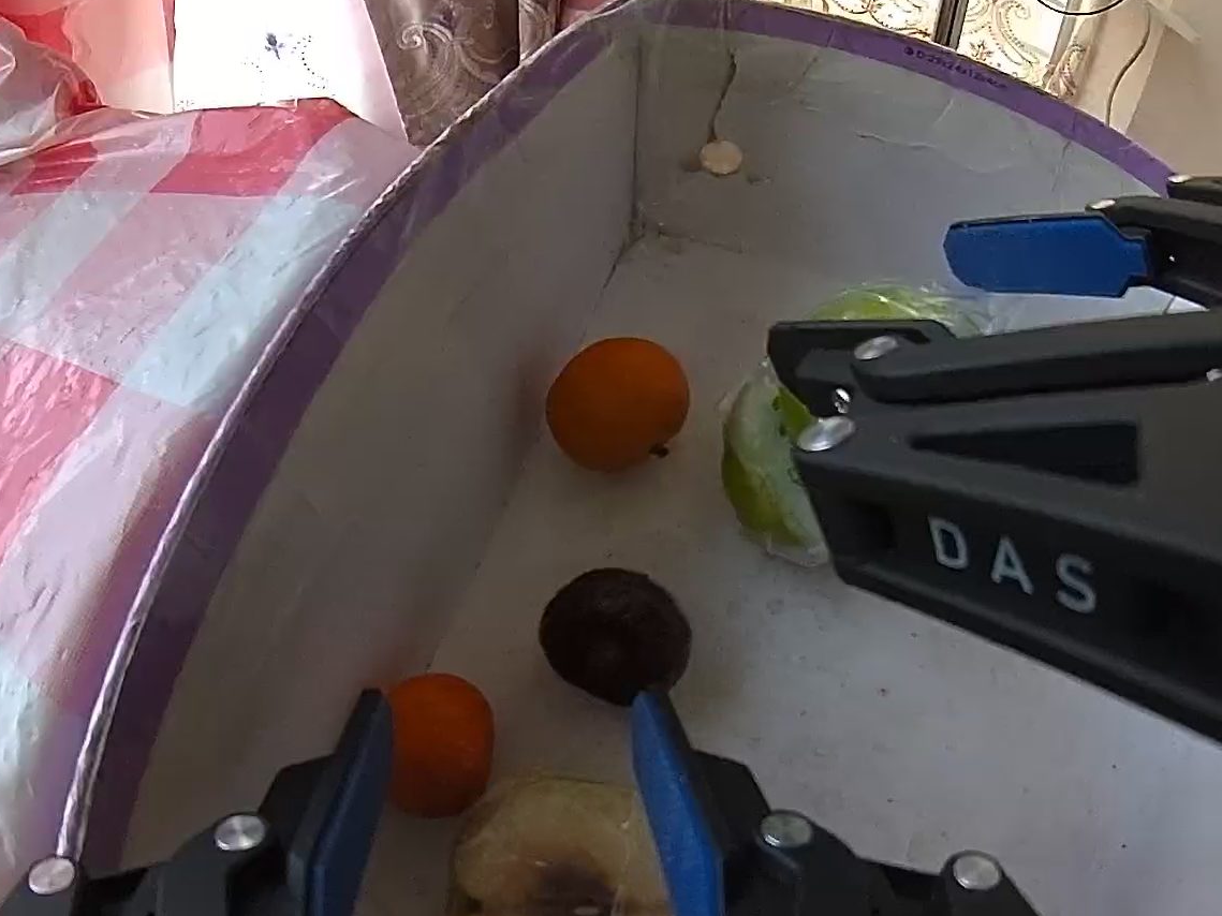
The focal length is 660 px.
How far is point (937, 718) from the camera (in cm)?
16.6
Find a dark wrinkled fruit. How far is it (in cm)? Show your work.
Position in the image: (614, 635)
Opposite edges: (559, 589), (675, 685)
Span in pixels = √((675 - 559)² + (685 - 589)²) = 151 px
Actual span ≈ 4.1 cm
Depth = focal length · actual span / span in pixels = 660 · 4.1 / 151 = 17.9 cm
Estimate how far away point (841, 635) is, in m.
0.182
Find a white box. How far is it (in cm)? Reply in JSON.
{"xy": [401, 438], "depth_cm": 14.6}
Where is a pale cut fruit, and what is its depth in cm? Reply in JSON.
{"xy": [561, 899], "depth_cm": 13.2}
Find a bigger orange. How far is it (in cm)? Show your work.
Position in the image: (617, 402)
Opposite edges: (551, 434), (685, 372)
Span in pixels = √((685 - 551)² + (434 - 372)²) = 148 px
Actual span ≈ 4.5 cm
Depth = focal length · actual span / span in pixels = 660 · 4.5 / 148 = 20.1 cm
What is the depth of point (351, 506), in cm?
13.3
